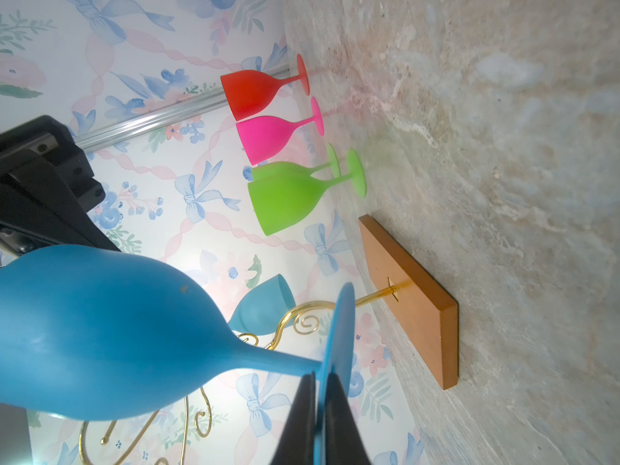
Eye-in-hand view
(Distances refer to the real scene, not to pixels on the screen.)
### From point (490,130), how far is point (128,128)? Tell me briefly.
Best guess: 93.6 cm.

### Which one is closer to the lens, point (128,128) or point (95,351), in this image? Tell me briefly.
I'd say point (95,351).

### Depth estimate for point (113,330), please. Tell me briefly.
About 10.7 cm.

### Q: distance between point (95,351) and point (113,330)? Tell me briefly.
About 0.9 cm, straight-line.

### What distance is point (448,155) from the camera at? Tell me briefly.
Estimated at 18.4 cm.

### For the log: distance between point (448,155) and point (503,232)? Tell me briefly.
Close to 6.2 cm.

